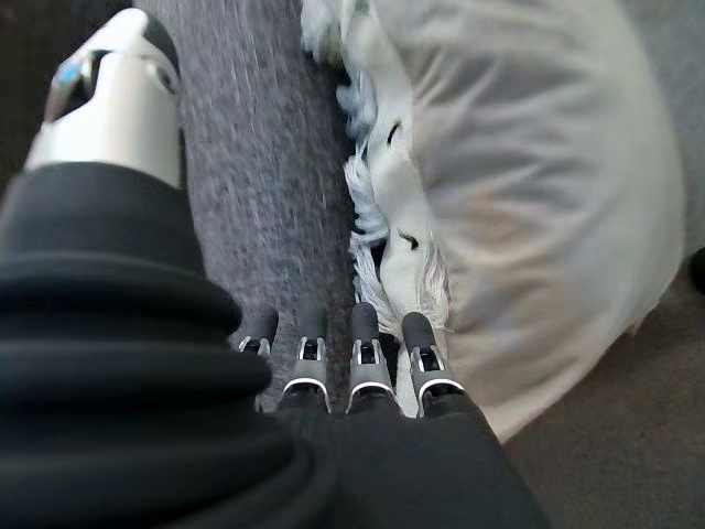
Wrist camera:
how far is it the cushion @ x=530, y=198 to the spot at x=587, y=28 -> approximately 91 mm
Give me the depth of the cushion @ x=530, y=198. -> approximately 168 mm
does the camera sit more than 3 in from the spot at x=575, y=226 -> yes
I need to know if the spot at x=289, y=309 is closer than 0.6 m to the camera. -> yes
